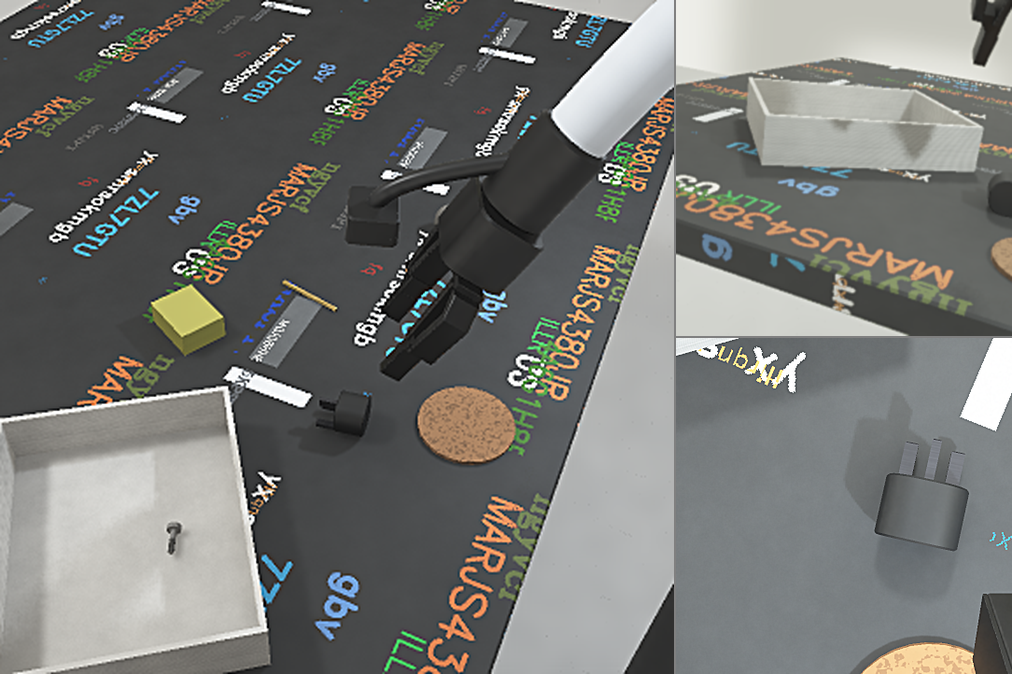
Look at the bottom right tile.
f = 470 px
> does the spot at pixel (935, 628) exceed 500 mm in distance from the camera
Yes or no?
no
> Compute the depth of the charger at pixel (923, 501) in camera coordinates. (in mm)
191 mm
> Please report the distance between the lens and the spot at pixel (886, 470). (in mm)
228 mm
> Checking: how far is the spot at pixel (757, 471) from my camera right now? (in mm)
237 mm
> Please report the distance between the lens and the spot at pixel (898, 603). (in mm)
224 mm
